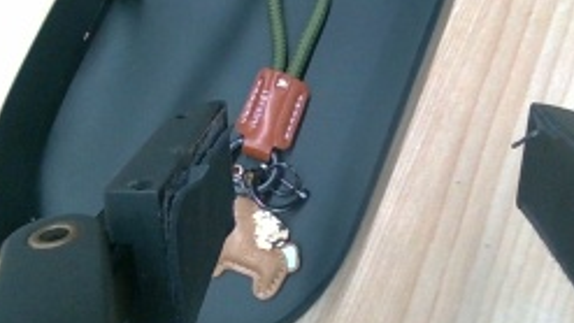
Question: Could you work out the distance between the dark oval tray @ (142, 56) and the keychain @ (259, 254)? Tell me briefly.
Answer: I get 0.110 metres.

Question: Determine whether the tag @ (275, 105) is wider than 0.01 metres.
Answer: yes

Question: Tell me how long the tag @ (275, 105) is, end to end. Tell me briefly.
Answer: Looks like 0.040 metres.

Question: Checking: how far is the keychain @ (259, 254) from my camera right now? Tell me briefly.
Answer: The depth is 0.225 metres.

